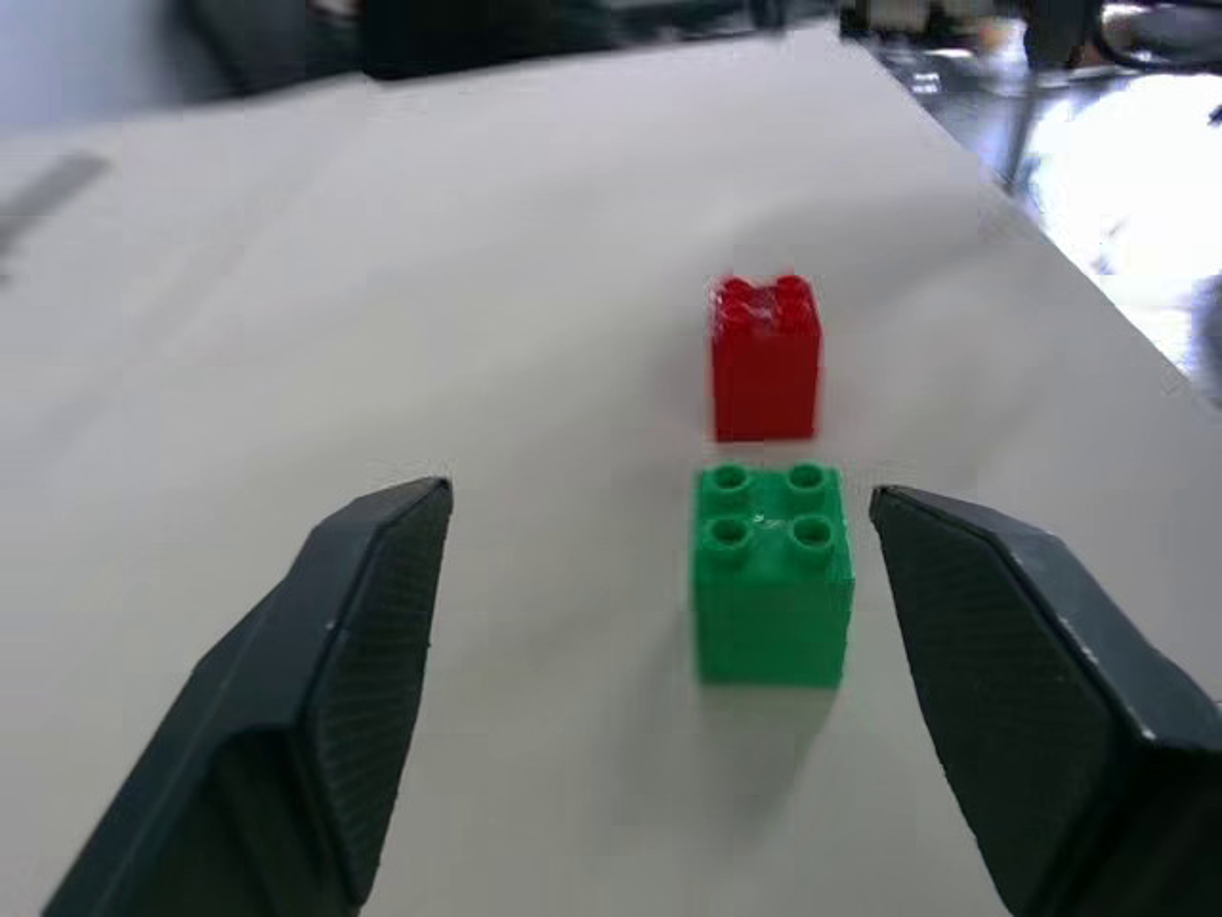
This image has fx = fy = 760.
The span of the red cube located at x=766, y=360 from edge to edge is 1.3 inches.
Of the red cube located at x=766, y=360 and the green cube located at x=774, y=574, the lower depth value goes to the green cube.
The direct distance between the red cube located at x=766, y=360 and the green cube located at x=774, y=574 works out to 3.6 inches.
The length of the red cube located at x=766, y=360 is about 2.0 inches.
